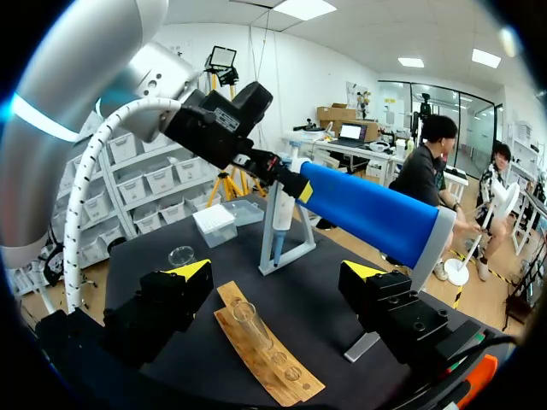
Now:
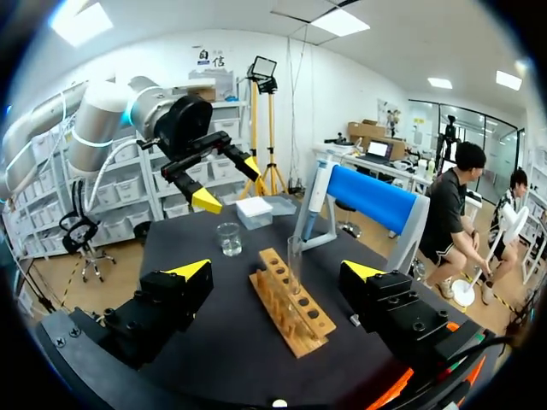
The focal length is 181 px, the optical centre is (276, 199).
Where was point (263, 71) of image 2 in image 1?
[222, 61]
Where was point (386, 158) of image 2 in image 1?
[361, 140]
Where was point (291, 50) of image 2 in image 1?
[252, 39]
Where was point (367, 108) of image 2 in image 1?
[335, 91]
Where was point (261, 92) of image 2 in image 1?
[222, 85]
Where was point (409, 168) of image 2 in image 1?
[387, 149]
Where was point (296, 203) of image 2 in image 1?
[263, 207]
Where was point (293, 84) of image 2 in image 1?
[256, 73]
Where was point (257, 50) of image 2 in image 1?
[216, 41]
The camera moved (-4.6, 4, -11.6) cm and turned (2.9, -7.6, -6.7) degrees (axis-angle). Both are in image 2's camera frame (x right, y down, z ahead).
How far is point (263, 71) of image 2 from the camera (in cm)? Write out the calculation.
In image 1: (222, 61)
Lens distortion: too large to triangulate
Estimated depth ≈ 148.6 cm
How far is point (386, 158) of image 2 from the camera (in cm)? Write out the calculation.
In image 1: (361, 140)
Lens distortion: too large to triangulate
Estimated depth ≈ 179.0 cm
